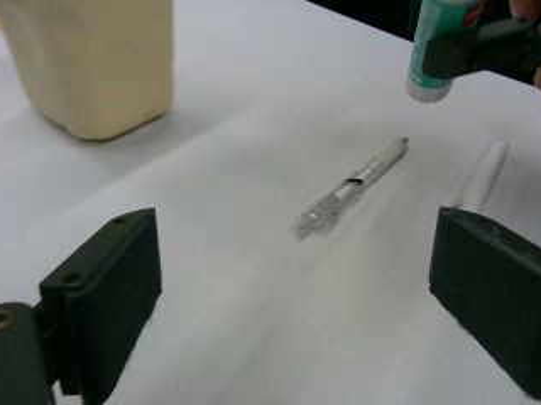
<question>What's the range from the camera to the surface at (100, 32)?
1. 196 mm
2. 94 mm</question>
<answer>1. 196 mm</answer>
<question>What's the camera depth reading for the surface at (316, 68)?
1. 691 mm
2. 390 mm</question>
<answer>2. 390 mm</answer>
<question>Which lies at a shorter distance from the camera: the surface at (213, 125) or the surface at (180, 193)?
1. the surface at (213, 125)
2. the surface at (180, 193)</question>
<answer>2. the surface at (180, 193)</answer>
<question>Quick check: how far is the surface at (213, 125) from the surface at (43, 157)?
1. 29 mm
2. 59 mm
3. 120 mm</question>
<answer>3. 120 mm</answer>
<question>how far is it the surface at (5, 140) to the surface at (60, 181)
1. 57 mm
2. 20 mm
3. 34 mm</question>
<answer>1. 57 mm</answer>
